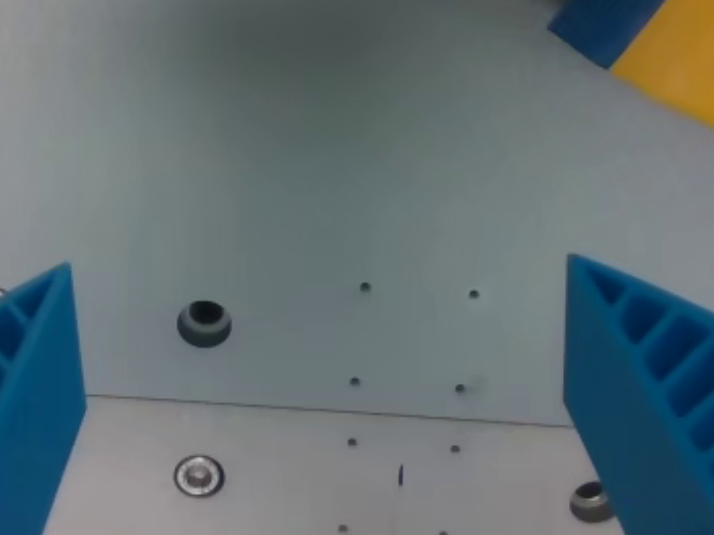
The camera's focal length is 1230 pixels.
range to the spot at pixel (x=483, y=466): 37 centimeters.
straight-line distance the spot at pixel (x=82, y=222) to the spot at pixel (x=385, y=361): 9 centimeters.
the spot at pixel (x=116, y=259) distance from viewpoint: 34 centimeters.
